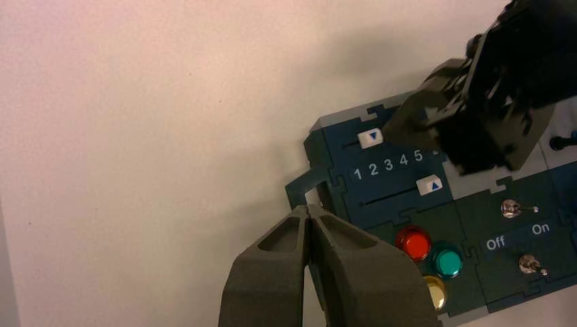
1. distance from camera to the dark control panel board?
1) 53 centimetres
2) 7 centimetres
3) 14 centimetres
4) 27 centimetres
4
